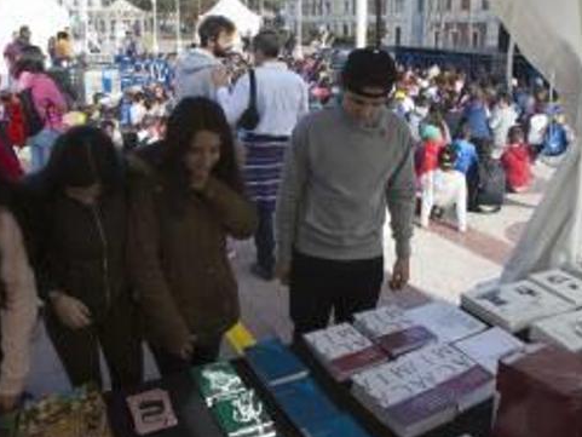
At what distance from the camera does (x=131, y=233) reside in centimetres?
201

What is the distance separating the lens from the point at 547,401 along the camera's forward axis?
1.52 metres

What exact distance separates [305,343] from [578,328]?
3.02 ft

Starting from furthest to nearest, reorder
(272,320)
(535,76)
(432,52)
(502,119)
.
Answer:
1. (432,52)
2. (535,76)
3. (502,119)
4. (272,320)

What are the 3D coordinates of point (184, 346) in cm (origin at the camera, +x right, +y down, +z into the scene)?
(-37, 44, 214)

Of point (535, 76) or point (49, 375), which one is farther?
point (535, 76)

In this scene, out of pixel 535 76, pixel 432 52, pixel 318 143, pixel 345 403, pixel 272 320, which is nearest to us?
pixel 345 403

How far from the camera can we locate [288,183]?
2622mm

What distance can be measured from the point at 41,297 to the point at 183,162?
657 mm

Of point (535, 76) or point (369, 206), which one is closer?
point (369, 206)

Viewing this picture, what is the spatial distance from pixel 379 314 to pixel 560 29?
155cm

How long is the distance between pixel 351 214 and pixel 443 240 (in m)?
3.33

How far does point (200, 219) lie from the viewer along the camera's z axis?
2.12m

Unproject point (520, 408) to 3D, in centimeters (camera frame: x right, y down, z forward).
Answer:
(53, 44, 156)

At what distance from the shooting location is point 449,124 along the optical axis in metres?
8.28

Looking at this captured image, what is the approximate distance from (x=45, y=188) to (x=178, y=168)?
1.45 ft

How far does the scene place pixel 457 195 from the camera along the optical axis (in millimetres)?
5968

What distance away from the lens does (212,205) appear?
2131 millimetres

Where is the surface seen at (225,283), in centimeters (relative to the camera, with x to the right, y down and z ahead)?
(-24, 24, 226)

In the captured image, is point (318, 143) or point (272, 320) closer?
point (318, 143)

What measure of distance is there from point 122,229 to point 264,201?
236 cm

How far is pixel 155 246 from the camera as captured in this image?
6.72ft

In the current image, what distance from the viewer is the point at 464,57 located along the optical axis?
54.8ft
